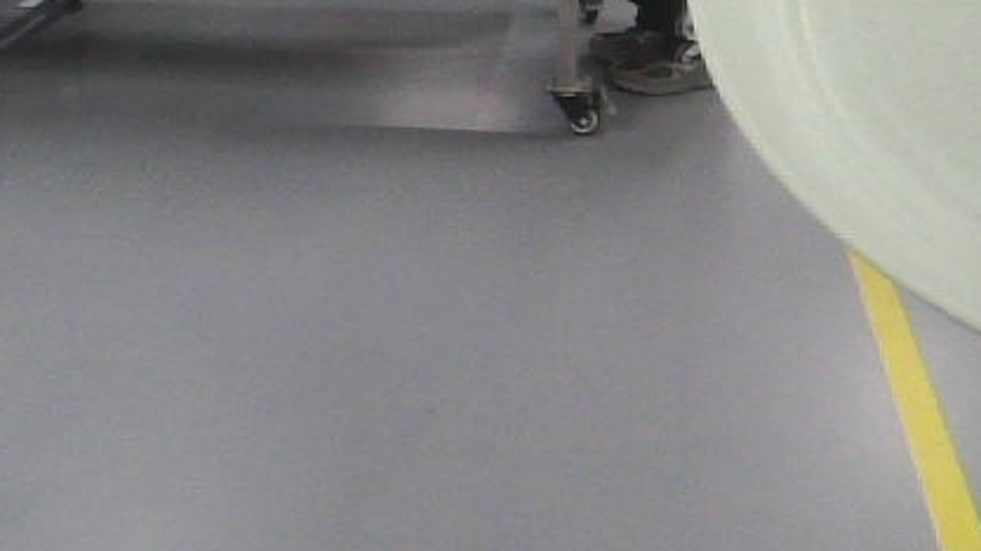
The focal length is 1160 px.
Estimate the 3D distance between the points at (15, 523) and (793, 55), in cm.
134.2
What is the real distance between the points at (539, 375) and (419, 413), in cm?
18.0
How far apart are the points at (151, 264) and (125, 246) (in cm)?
6.0
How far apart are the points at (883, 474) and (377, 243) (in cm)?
88.2
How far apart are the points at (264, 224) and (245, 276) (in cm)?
18.4
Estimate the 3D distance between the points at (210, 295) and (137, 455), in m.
0.407
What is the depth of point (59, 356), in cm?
168.3
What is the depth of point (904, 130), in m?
0.248
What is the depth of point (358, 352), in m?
1.692
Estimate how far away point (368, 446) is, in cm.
148.3
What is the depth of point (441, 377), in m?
1.619
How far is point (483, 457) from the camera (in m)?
1.464
